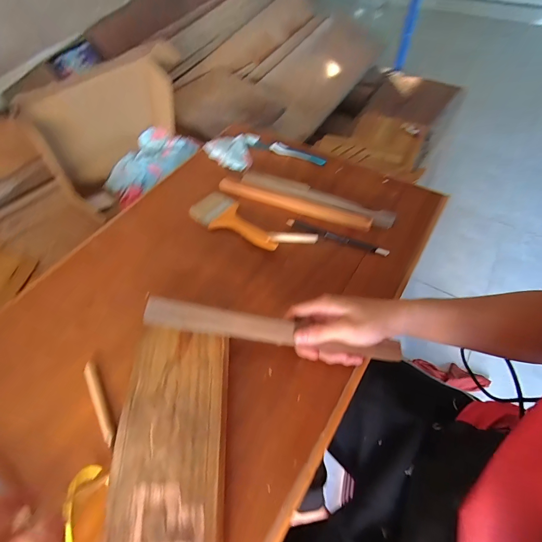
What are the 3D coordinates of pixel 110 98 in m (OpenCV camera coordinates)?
(-0.380, -0.407, 0.723)

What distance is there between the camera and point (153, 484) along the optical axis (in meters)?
0.306

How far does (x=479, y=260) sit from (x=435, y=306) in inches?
45.39

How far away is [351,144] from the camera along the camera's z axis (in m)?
1.002

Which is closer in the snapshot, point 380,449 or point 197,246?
point 380,449

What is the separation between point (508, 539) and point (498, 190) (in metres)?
1.638

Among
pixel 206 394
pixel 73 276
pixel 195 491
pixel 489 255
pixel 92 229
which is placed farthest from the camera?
pixel 489 255

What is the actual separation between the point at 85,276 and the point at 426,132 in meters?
1.051

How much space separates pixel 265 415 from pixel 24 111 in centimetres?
65.0

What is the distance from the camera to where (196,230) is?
53.4 cm

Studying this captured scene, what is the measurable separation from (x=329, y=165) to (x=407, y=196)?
0.526 ft

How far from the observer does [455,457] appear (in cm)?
42.6

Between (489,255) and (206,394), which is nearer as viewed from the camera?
(206,394)

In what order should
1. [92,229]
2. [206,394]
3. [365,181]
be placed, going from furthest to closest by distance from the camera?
1. [92,229]
2. [365,181]
3. [206,394]

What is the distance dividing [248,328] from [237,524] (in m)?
0.202

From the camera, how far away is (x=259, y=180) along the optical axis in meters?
0.564

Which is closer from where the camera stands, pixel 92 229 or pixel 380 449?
pixel 380 449

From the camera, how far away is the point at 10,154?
692mm

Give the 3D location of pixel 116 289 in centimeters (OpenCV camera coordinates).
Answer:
(-24.8, 3.1, 49.2)

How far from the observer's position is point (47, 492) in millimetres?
324

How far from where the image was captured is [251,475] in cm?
33.8

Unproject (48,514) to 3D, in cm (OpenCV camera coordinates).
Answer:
(-22.4, 24.5, 30.9)

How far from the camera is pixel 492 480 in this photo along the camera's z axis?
292mm
